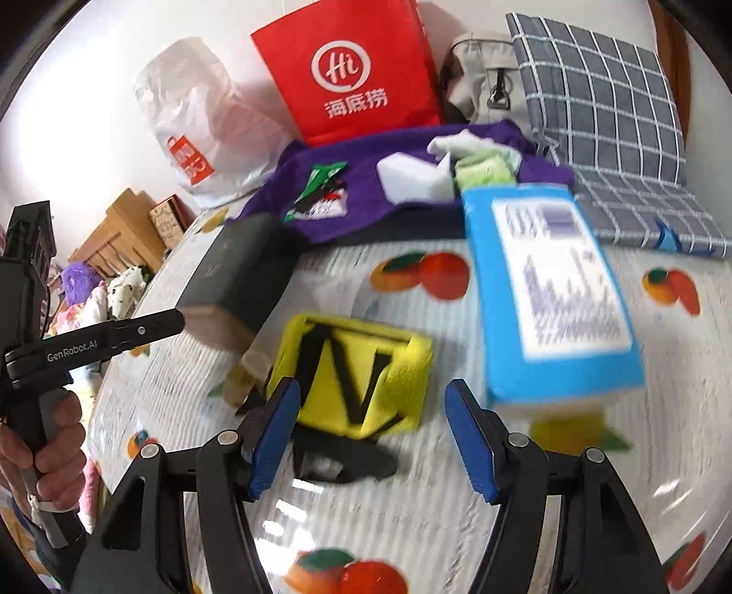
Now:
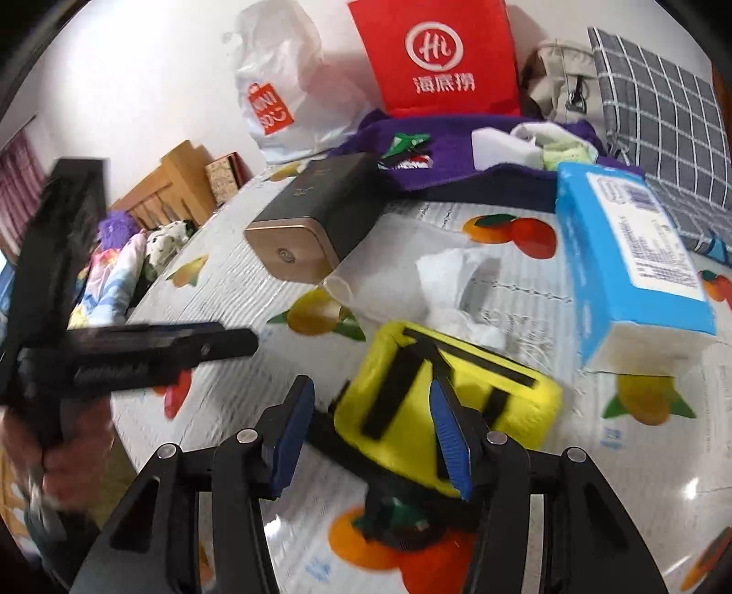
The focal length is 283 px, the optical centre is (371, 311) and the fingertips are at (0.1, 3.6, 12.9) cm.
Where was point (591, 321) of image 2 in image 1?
[486, 384]
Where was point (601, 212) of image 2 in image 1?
[502, 257]
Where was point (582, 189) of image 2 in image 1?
[483, 227]
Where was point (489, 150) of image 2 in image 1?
[395, 183]
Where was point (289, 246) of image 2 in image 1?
[209, 329]
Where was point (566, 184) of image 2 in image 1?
[469, 221]
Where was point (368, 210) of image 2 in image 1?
[281, 268]
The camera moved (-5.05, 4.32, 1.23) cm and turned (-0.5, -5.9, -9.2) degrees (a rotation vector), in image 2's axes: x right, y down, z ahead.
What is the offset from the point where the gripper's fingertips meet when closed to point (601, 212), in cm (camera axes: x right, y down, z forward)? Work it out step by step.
Same point in image 1: (502, 257)
Lens distortion: too large to triangulate
Estimated depth ≈ 12.4 cm
Right of the camera ≈ 14.3 cm
Down from the camera ≈ -6.2 cm
From the fingertips = (right, down, depth) - fingertips = (14.3, -6.2, 12.4) - (0.1, 3.6, 12.9) = (14.2, -9.8, -0.5) cm
Is that point where the fingertips would close? no
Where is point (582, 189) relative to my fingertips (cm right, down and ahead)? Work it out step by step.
Same point in image 1: (483, 227)
Lens distortion: too large to triangulate
Estimated depth ≈ 14.1 cm
Right of the camera ≈ 14.5 cm
Down from the camera ≈ -8.4 cm
From the fingertips = (right, down, depth) - fingertips = (14.5, -8.4, 14.1) - (0.1, 3.6, 12.9) = (14.4, -12.0, 1.2) cm
Is that point where the fingertips would close? no
